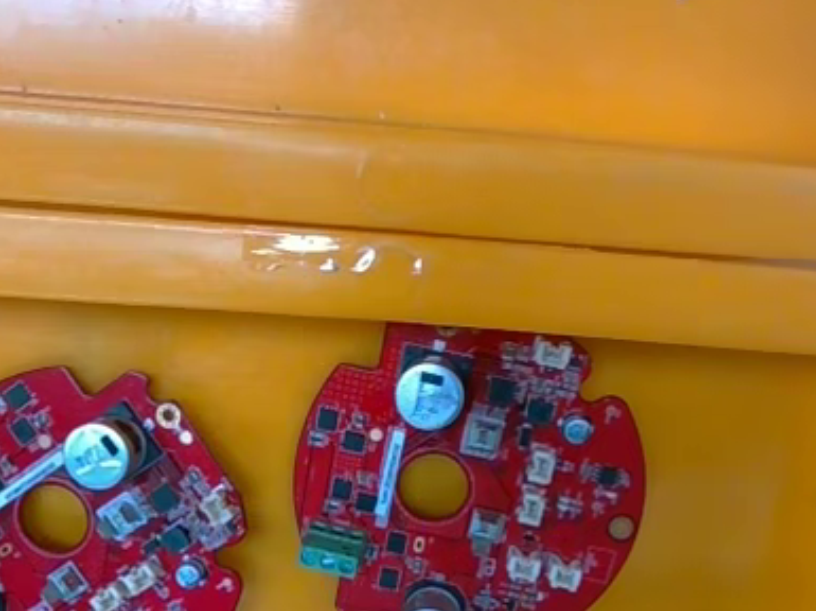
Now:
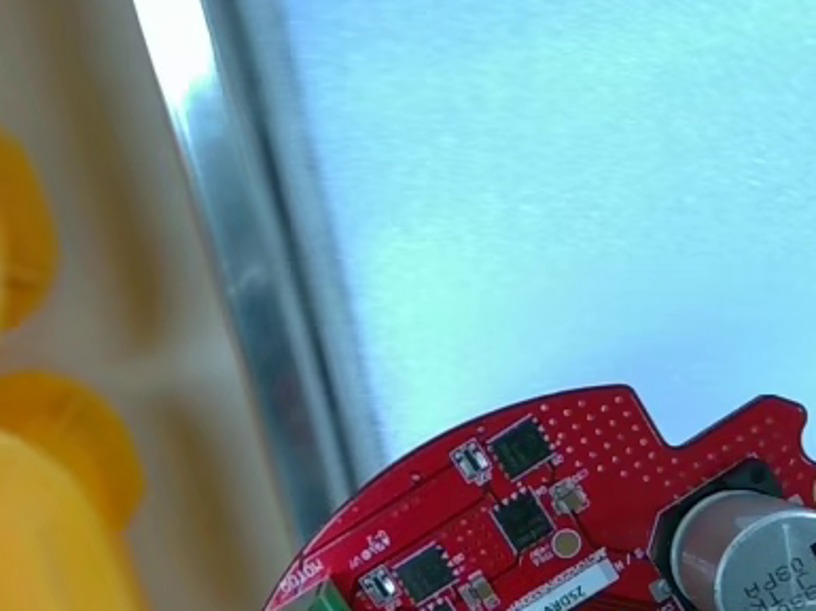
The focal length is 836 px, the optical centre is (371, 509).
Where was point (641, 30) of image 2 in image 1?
out of view
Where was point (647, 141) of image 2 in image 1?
out of view
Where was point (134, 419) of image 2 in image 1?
out of view
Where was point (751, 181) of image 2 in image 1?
out of view
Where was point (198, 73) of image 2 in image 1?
out of view
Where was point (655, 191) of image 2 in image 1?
out of view
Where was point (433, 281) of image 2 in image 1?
out of view
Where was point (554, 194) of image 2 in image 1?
out of view
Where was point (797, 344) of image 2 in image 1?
out of view
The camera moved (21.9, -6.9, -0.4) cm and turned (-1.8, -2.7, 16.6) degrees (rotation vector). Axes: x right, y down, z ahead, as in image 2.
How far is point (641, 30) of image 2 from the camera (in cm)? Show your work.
In image 1: out of view, so can't triangulate
Estimated depth: about 18.9 cm
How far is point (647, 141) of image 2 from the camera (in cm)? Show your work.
In image 1: out of view, so can't triangulate
Estimated depth: about 19.8 cm
